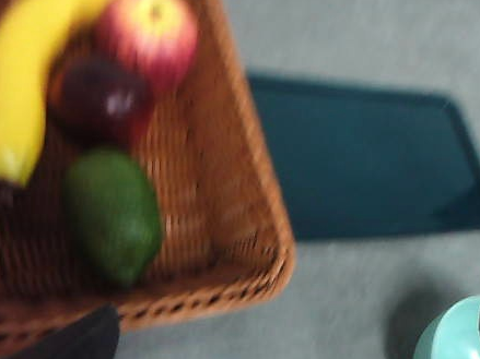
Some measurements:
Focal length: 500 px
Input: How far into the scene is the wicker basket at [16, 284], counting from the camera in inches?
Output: ~11.4 inches
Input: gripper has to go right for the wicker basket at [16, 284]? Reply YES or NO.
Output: NO
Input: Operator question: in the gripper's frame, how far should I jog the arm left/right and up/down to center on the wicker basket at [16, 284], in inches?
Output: left 6.5 inches, then down 3.1 inches
